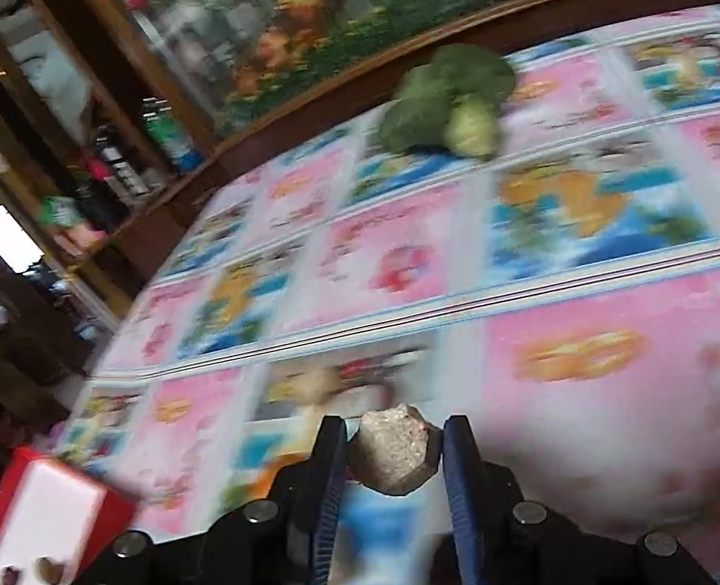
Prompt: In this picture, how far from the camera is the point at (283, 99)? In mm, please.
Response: 1287mm.

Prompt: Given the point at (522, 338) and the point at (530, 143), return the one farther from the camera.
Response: The point at (530, 143).

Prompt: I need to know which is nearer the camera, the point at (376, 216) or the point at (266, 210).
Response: The point at (376, 216).

